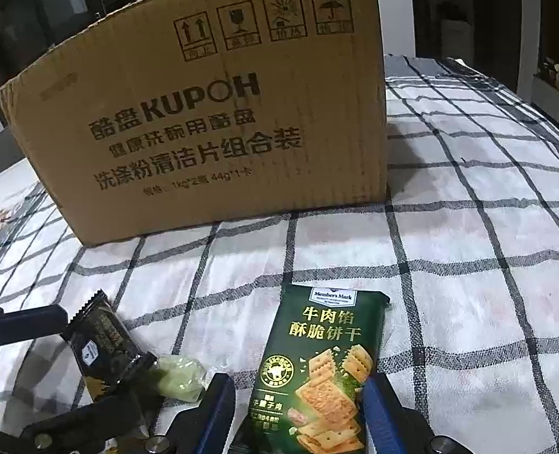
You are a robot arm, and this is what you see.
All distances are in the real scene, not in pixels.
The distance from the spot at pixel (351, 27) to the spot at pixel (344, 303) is 0.13 m.
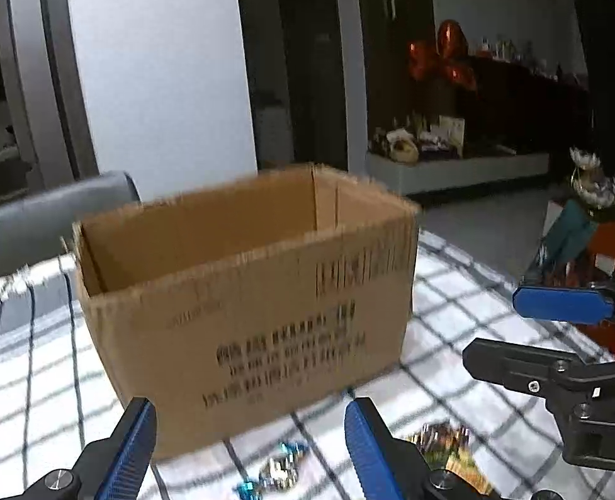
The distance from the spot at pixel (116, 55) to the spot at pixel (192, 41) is 0.27 m.
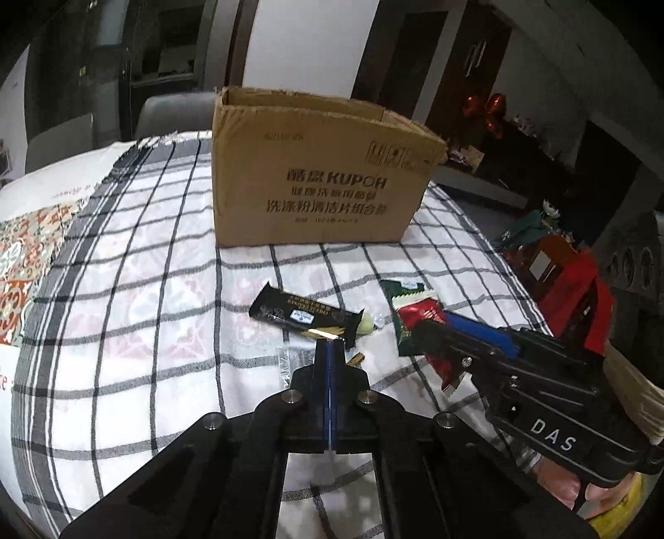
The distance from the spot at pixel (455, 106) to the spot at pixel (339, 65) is 1.61 m.
